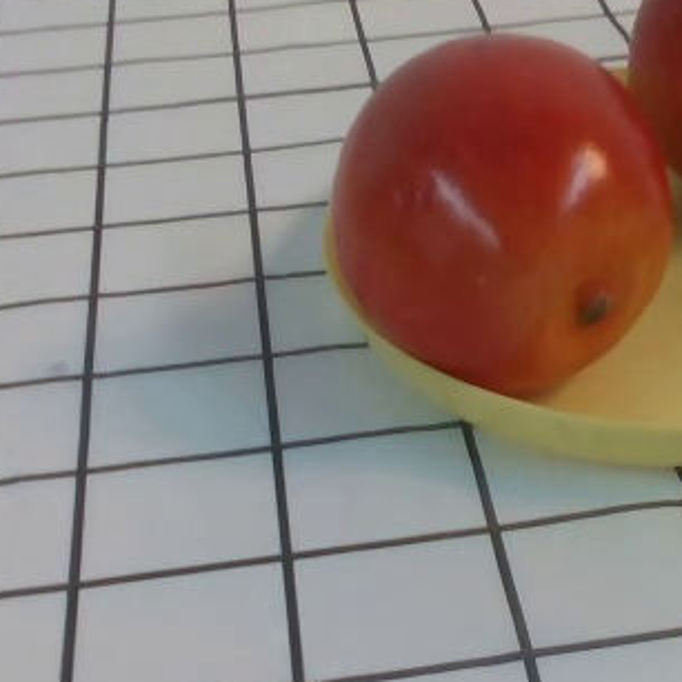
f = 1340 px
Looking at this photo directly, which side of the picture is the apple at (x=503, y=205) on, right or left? Right
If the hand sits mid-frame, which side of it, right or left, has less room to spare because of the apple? Right
